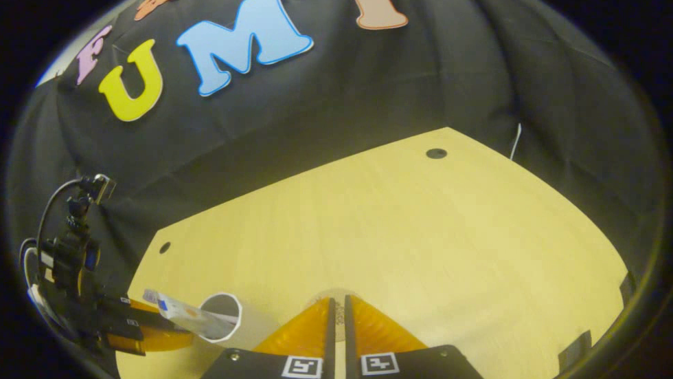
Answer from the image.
Can you tell how far pixel x=408, y=187 is from the camera?
Answer:
46.4 cm
I need to know: is pixel x=358, y=139 over 100 cm from the camera? (Y/N)
Answer:
N
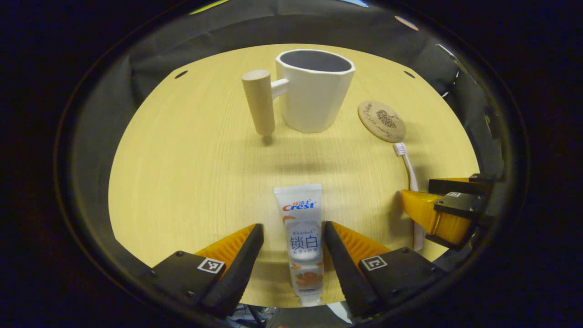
Can you tell how far pixel x=366, y=77 is from the camera?
Answer:
23.7 cm
I need to know: is pixel x=271, y=213 over 22 cm from the camera? (Y/N)
Answer:
N
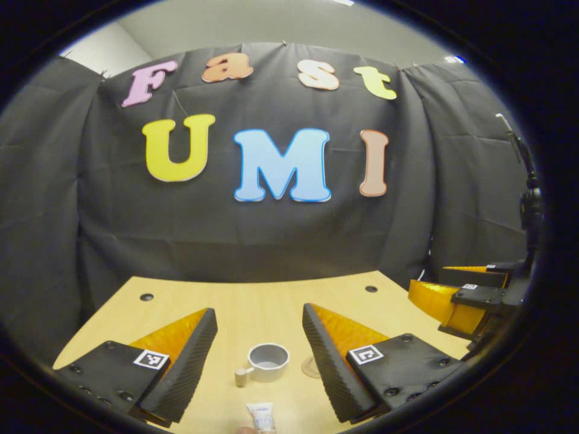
Can you tell how far pixel x=394, y=106 is from the camera?
Answer:
70.2 cm
I need to know: is pixel x=136, y=130 over 30 cm from the camera? (Y/N)
Answer:
Y
